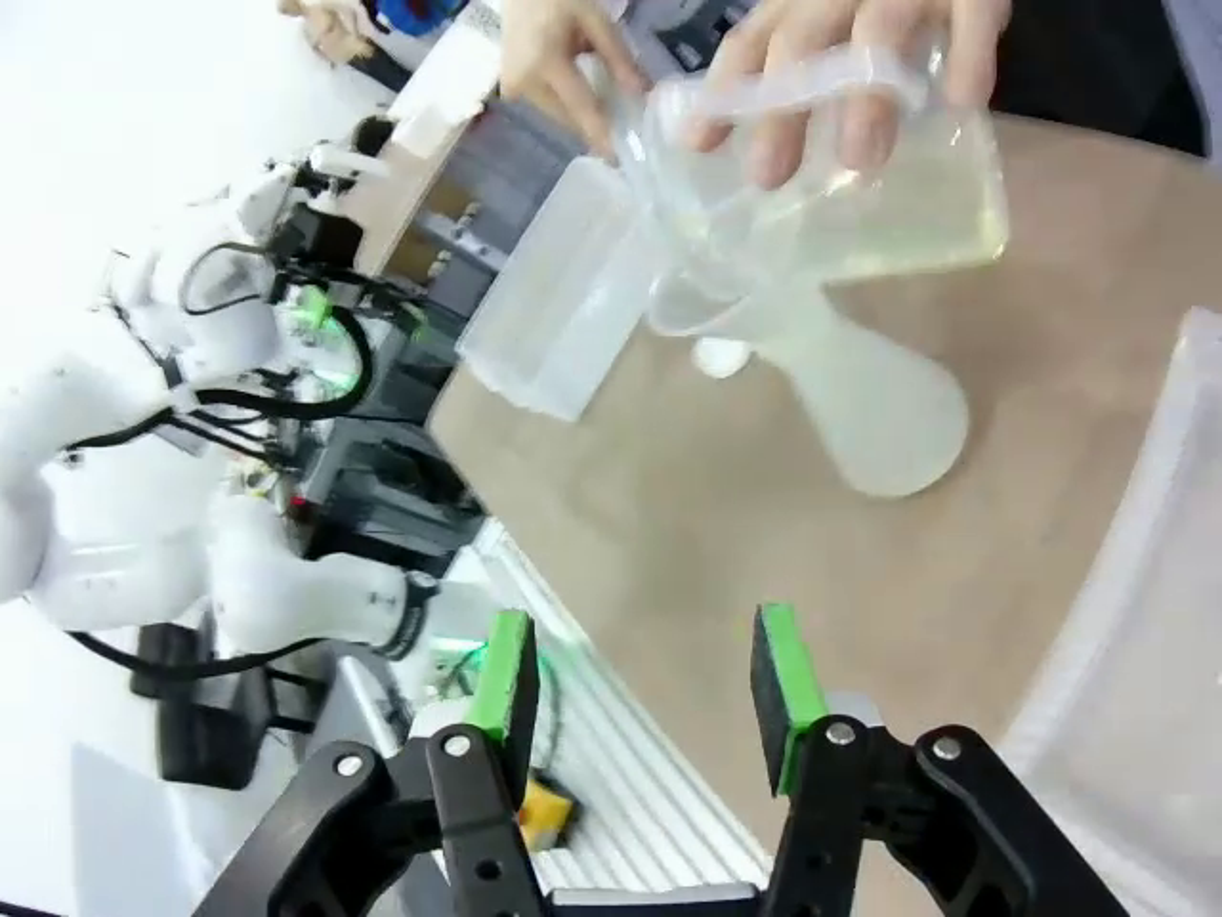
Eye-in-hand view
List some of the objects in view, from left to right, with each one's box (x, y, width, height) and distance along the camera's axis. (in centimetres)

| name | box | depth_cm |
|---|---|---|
| clear plastic container | [458, 159, 195, 263] | 83.7 |
| white bottle cap | [691, 338, 61, 42] | 61.0 |
| clear plastic container | [1001, 309, 221, 608] | 28.9 |

